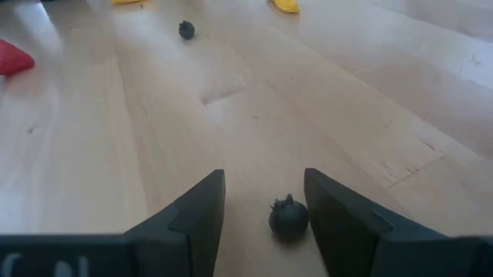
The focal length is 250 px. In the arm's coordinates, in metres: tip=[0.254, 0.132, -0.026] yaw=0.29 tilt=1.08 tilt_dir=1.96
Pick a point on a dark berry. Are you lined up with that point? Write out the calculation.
Dark berry: at (289, 218)
Going straight down, the gripper lands at: (269, 179)
Offset right in the image: about 0.006 m
Offset up in the image: about -0.021 m
Image right, in the arm's axes = (cos(yaw), sin(yaw)) = (cos(0.29), sin(0.29)) = (0.958, 0.286)
Image up, in the arm's axes = (-sin(yaw), cos(yaw)) = (-0.286, 0.958)
Move = offset right * image right + offset up * image up = 0.006 * (0.958, 0.286) + (-0.021) * (-0.286, 0.958) = (0.012, -0.018) m
Target = tip + move = (0.254, 0.132) + (0.012, -0.018) = (0.266, 0.114) m
Distance to move = sqrt(0.012^2 + (-0.018)^2) = 0.022 m
Lined up (within 0.02 m)? 0.022 >= 0.02, so no
